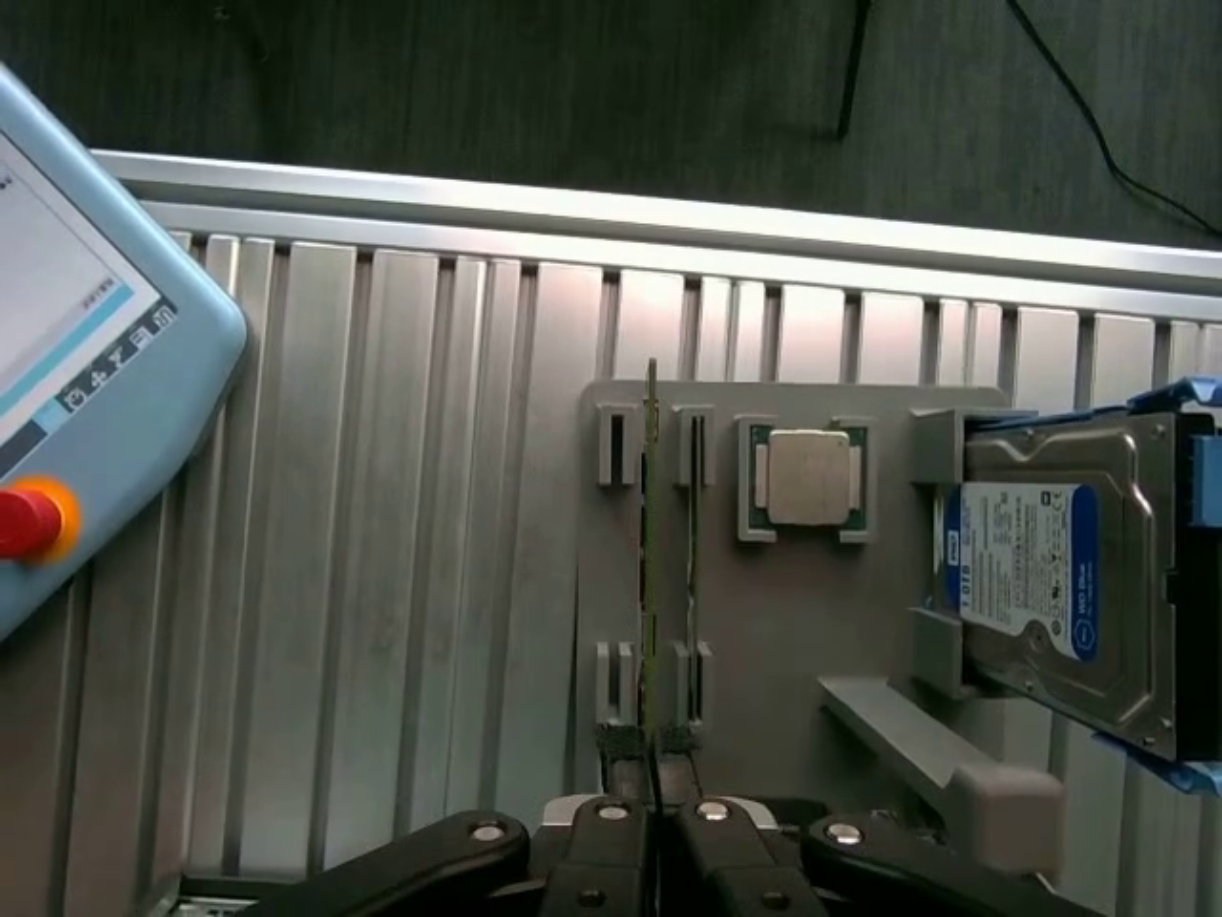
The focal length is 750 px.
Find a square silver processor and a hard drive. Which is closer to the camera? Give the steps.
Square silver processor: pixel (812, 463), depth ≈ 34.5 cm
Hard drive: pixel (1079, 549), depth ≈ 25.1 cm
Compare the depths: 25.1 < 34.5
Closer: hard drive
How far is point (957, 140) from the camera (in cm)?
126.5
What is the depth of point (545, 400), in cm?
36.2
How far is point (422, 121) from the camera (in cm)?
121.7
